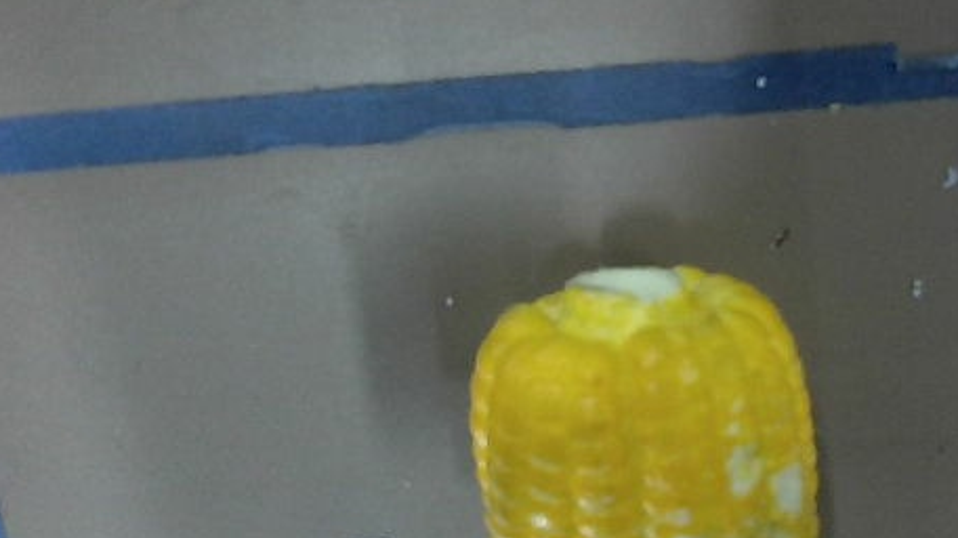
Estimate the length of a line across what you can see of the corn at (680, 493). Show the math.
Real size ≈ 5.0 cm
Opposite edges: (485, 506), (816, 485)
Size in pixels = √((816 - 485)² + (506 - 485)²) = 332 px
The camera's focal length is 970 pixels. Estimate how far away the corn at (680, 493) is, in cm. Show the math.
Distance from the camera = focal length × real size / size in pixels = 970 × 5.0 / 332 = 14.6 cm
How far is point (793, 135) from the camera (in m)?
0.168
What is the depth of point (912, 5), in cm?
16.3
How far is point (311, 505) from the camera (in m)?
0.188
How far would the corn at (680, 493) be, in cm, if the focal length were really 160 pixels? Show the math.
Distance from the camera = focal length × real size / size in pixels = 160 × 5.0 / 332 = 2.4 cm
